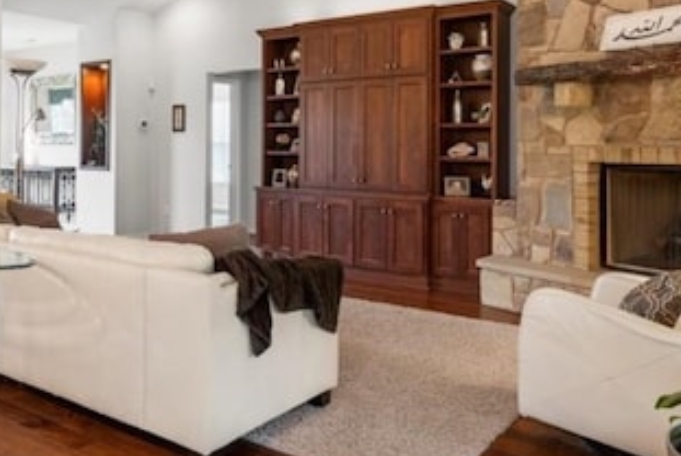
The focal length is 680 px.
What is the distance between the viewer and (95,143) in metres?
8.55

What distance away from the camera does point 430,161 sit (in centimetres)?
613

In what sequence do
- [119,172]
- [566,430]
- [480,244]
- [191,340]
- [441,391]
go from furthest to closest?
[119,172] > [480,244] > [441,391] > [566,430] > [191,340]

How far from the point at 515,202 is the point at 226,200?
4112 mm

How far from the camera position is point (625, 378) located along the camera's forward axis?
9.54ft

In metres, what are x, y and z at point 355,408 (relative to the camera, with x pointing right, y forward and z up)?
(0.05, 3.44, -0.84)

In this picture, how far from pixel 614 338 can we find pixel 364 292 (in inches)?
126

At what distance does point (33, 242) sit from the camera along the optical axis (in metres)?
3.13

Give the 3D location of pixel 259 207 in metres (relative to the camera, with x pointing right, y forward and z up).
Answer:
(-0.86, 7.06, 0.23)

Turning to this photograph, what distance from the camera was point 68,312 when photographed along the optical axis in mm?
3033

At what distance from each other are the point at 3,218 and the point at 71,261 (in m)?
1.58

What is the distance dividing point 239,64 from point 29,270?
16.7ft

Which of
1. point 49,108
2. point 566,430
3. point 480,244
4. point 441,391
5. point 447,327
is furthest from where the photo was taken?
point 49,108

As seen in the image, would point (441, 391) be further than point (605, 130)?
No

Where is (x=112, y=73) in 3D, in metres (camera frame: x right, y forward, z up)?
(-2.86, 8.08, 1.93)

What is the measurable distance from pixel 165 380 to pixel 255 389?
38 centimetres

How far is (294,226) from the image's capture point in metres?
6.89

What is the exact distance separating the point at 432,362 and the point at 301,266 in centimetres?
144

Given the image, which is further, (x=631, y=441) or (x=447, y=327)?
(x=447, y=327)

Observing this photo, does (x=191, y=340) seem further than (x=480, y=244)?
No

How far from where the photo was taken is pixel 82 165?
28.5 feet

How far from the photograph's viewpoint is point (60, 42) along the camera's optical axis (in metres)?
10.2

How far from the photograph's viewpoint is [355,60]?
639cm
